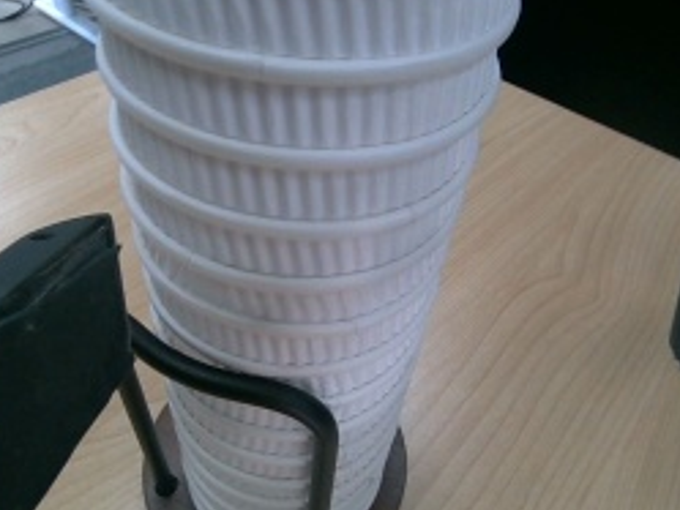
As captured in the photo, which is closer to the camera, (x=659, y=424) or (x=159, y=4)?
(x=159, y=4)

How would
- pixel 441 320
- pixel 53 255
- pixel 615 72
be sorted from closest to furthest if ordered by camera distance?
pixel 53 255, pixel 441 320, pixel 615 72

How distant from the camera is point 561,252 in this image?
0.368 metres

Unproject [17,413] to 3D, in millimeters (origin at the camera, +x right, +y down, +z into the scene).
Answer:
(-38, 19, 70)

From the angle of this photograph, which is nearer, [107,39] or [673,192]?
[107,39]

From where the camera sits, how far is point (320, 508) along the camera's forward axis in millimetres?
173

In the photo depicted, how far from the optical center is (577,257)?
0.365 metres

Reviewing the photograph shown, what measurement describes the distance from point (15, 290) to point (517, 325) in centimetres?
28.6

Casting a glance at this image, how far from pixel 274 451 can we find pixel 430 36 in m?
0.119

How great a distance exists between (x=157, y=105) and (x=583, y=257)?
0.328 meters

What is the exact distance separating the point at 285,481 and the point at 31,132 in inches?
13.25

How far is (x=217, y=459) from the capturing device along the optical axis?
0.176 m

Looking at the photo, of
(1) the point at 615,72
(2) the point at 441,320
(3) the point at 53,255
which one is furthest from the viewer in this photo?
(1) the point at 615,72

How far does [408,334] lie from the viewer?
5.61 inches

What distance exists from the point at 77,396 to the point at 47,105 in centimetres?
40.9

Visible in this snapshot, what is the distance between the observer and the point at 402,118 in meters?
0.091

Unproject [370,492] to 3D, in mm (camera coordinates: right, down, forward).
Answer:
(11, 84, 210)

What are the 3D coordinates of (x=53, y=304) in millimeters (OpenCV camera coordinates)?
(-36, 6, 76)

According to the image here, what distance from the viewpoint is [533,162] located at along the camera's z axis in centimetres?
43.6

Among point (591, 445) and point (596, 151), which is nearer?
point (591, 445)

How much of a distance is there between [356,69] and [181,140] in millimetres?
31

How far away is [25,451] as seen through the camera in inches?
2.84

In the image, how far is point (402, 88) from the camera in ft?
0.288
